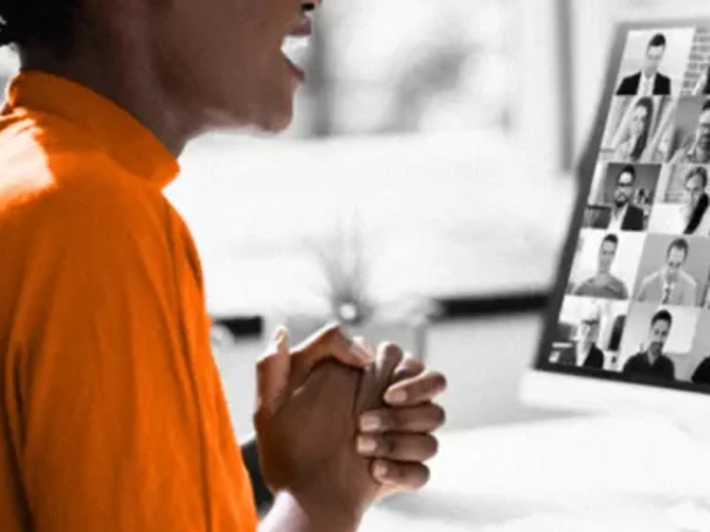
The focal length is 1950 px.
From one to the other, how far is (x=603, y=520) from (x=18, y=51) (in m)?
0.71

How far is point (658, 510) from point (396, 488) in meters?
0.45

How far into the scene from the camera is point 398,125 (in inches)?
106

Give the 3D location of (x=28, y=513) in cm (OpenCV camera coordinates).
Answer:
(-18, 13, 108)

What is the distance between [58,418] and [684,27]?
851 mm

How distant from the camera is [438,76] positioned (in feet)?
8.88

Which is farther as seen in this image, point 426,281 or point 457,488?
point 426,281

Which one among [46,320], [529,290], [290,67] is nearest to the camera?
[46,320]

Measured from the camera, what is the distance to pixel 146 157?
1.18 metres

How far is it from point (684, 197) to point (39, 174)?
73 centimetres

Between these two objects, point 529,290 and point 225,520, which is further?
point 529,290

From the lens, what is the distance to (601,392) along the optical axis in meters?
1.68

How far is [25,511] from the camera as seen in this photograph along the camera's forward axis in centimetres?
108

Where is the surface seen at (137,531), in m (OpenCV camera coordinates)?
(-0.11, 0.14, 1.04)

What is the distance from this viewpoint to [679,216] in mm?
1653

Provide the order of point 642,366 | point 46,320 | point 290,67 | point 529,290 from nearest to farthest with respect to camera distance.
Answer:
point 46,320
point 290,67
point 642,366
point 529,290

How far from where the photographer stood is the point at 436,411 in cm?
135

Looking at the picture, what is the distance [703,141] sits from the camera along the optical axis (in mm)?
1651

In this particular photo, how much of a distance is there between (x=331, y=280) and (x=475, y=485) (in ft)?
0.89

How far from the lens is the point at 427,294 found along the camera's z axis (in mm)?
2362

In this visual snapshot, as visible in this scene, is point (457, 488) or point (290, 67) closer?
point (290, 67)

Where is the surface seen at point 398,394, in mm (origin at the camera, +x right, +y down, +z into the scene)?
(30, 87, 1335)

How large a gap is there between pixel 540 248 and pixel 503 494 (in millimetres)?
830
